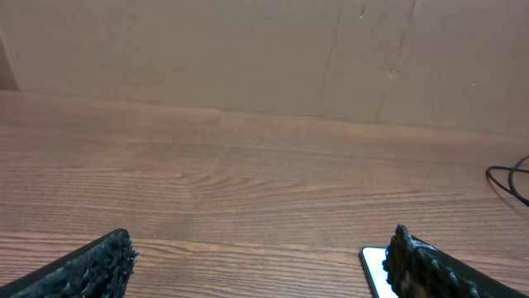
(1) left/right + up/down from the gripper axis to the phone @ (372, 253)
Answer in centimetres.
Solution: right by 12.1, down by 16.4
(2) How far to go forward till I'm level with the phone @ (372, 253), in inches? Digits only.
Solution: 5.8
